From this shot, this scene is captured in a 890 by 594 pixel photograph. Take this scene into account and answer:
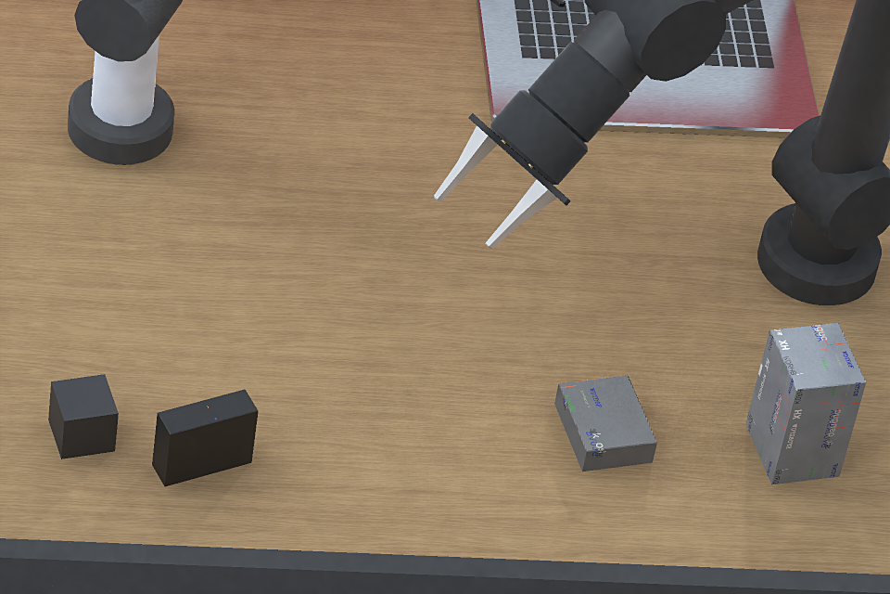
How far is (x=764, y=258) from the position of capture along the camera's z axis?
3.789m

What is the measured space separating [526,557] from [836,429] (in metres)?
0.315

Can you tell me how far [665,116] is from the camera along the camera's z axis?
3935 millimetres

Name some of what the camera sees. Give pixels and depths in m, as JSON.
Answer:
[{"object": "block", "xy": [82, 416], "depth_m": 3.488}]

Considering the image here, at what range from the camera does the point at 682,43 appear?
3443mm

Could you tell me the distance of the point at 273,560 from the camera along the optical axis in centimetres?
306.9

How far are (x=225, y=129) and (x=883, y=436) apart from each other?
28.45 inches

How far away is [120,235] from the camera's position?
3.732 meters

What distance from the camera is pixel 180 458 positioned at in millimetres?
3488

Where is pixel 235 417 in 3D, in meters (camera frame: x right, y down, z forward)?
(-0.187, 0.107, 3.484)

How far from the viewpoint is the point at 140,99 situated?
377.5cm

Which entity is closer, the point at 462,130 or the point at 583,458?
the point at 583,458

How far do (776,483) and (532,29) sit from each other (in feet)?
2.102

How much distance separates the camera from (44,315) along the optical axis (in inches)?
143.43

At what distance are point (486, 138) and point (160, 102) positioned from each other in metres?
0.476

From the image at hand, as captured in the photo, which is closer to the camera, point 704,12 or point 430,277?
point 704,12

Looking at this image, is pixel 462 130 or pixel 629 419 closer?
pixel 629 419

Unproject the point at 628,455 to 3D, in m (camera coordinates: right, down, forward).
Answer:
(0.169, 0.145, 3.584)
